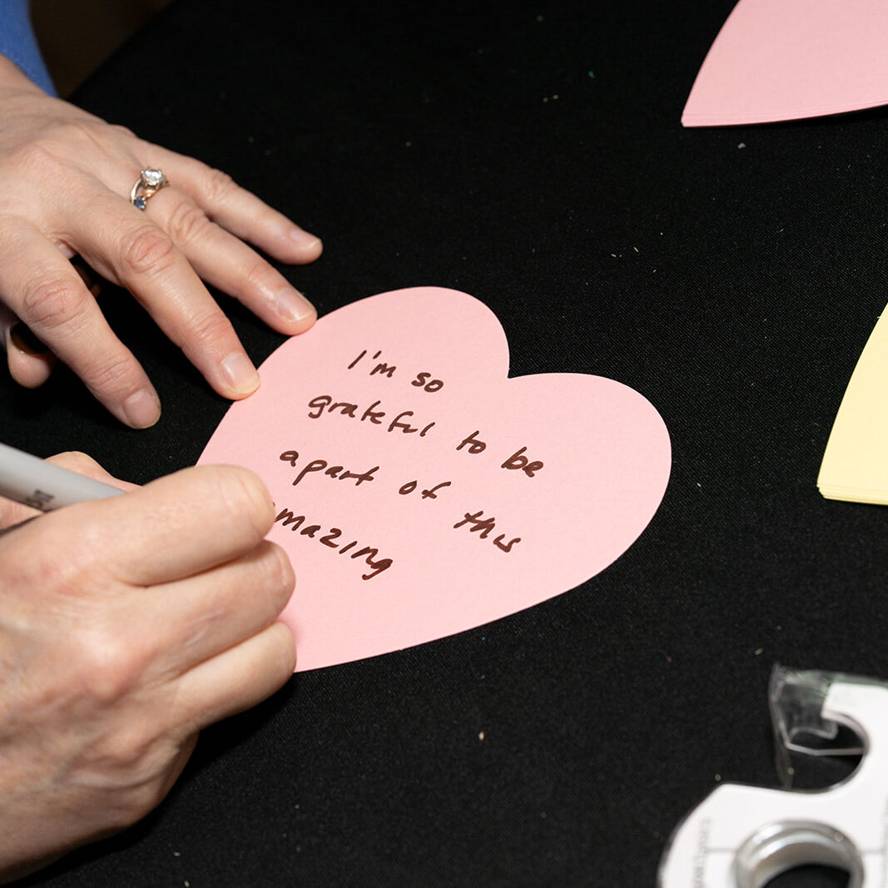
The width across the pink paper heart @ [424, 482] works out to 135 mm.
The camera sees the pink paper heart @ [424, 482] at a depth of 409 mm.
